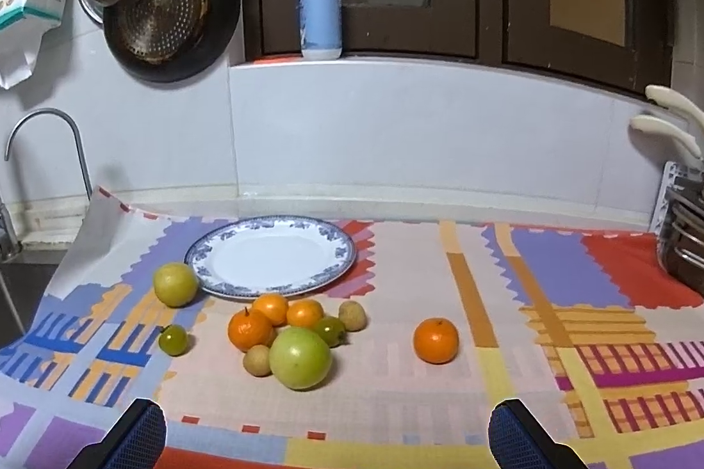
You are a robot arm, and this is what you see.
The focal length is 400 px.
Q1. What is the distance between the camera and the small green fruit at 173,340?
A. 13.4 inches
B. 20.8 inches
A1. A

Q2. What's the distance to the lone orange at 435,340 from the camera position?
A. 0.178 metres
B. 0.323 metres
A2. B

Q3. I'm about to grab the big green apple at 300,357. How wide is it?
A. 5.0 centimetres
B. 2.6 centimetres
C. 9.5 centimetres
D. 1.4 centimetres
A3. A

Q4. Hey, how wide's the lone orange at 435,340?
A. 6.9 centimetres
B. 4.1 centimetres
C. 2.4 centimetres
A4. B

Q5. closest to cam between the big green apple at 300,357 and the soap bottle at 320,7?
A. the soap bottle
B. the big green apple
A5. B

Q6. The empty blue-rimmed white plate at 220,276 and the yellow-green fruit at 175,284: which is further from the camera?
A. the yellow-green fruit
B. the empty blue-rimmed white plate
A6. B

